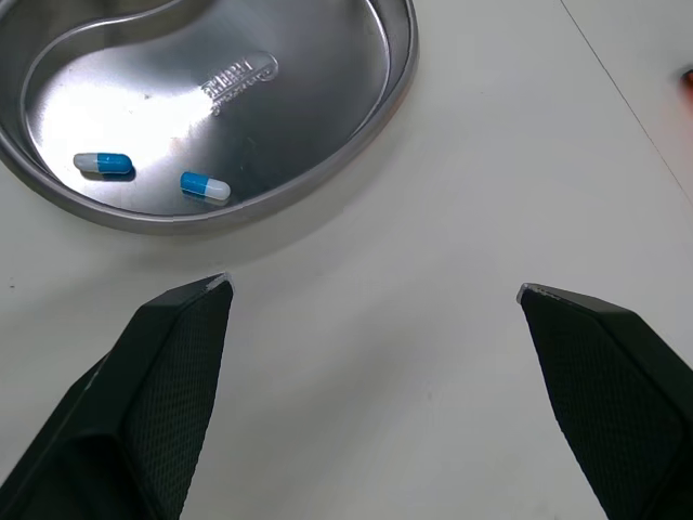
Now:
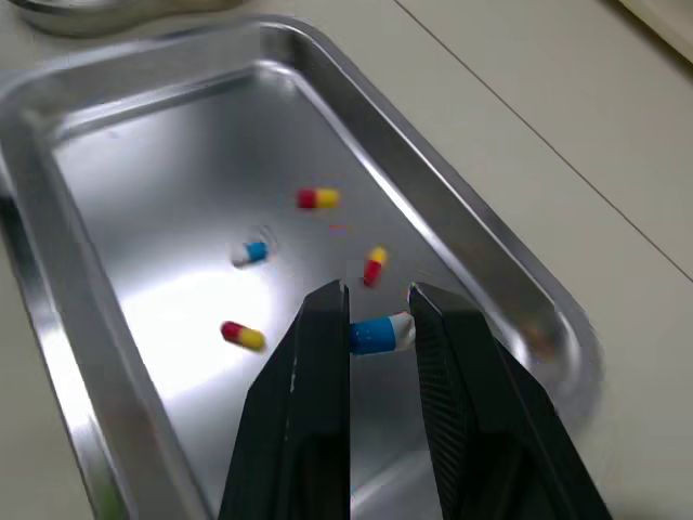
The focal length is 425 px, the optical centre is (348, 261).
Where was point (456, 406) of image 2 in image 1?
on the gripper
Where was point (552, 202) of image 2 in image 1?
out of view
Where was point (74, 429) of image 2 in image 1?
out of view
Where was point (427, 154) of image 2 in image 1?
out of view
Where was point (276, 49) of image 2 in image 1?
out of view
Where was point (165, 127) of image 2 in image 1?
out of view
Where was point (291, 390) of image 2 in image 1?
on the gripper
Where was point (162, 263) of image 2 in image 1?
out of view
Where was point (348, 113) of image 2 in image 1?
out of view
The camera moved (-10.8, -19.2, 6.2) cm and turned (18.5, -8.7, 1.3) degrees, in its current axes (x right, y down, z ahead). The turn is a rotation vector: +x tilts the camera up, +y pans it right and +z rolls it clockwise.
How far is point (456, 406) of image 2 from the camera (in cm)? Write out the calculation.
In image 1: it moves with the camera, so can't triangulate
Depth ≈ 6.3 cm
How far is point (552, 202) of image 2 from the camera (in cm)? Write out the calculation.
In image 1: out of view, so can't triangulate
Depth ≈ 26.8 cm
